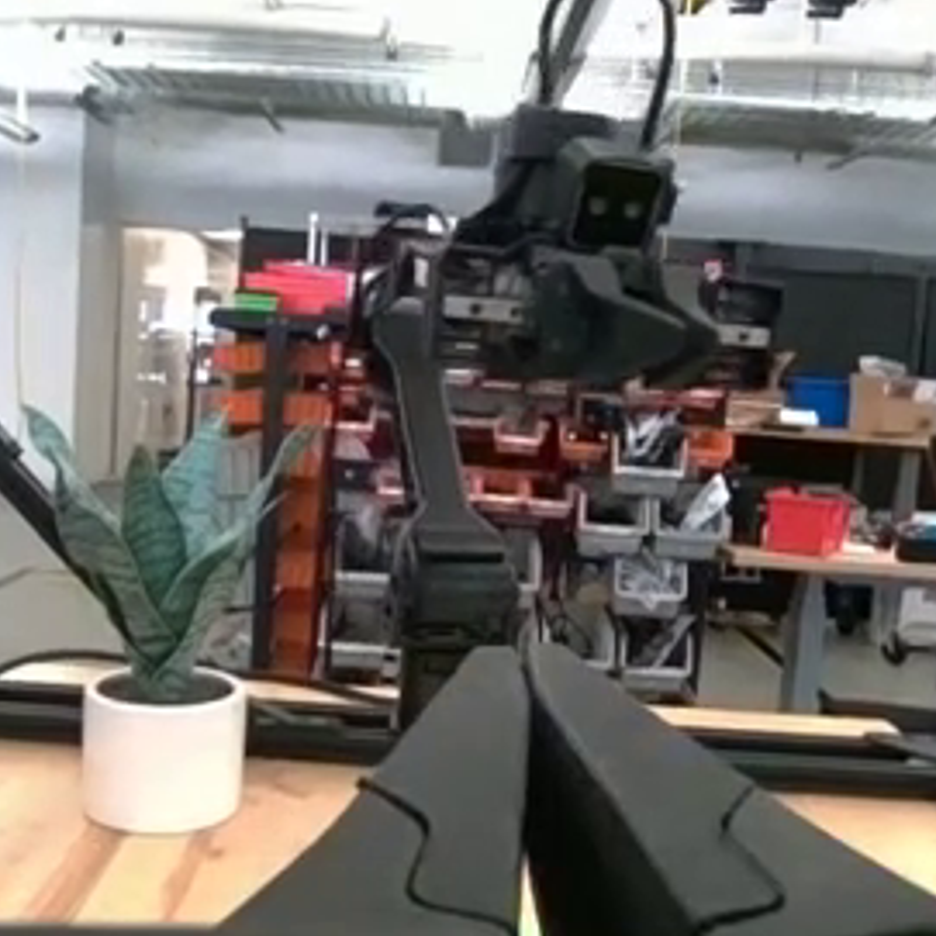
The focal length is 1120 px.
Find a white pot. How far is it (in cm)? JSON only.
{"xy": [167, 751], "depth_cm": 63.7}
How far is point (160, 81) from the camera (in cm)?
479.4
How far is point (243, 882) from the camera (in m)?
0.587
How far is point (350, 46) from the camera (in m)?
4.698
